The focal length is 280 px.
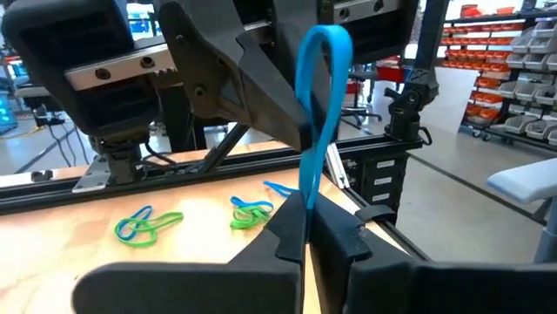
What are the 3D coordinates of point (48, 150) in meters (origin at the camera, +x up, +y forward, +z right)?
(0.101, 3.075, -2.565)

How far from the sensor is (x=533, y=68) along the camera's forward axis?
2614 millimetres

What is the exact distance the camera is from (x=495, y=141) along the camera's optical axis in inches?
116.19

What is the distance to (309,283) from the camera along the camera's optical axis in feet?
1.004

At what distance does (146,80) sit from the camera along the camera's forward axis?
147mm

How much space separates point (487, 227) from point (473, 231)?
0.378 ft

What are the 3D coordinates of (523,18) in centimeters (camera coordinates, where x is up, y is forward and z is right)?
(131.4, 261.1, 226.8)

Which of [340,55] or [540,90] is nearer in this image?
[340,55]

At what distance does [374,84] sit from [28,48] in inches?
164.43

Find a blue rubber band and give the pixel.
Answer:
(319, 104)

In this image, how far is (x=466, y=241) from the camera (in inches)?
60.85

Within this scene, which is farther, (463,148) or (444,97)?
(444,97)

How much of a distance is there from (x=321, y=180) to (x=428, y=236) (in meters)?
1.371

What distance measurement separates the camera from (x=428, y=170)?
2.383 metres

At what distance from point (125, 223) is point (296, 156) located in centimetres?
33.8

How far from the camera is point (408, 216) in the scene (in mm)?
1776

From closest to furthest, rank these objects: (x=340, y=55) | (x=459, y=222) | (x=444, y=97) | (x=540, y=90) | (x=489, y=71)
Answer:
(x=340, y=55)
(x=459, y=222)
(x=540, y=90)
(x=489, y=71)
(x=444, y=97)

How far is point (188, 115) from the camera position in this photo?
0.766 meters
